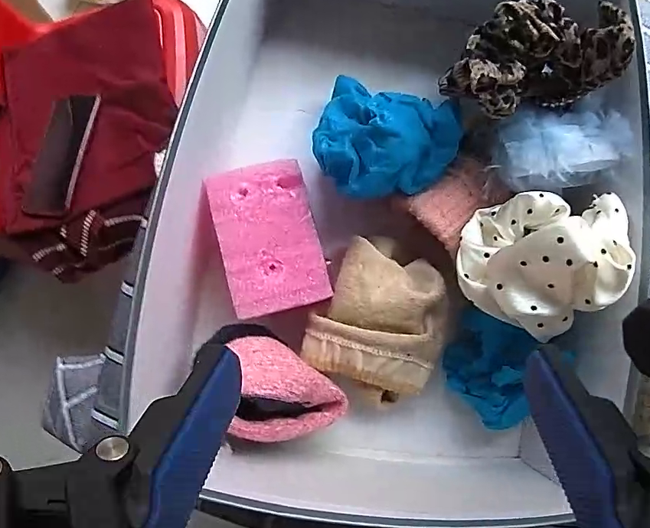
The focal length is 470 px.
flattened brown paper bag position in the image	flattened brown paper bag not visible
blue scrunchie visible	yes
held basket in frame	no
the pink sponge camera distance	0.211 m
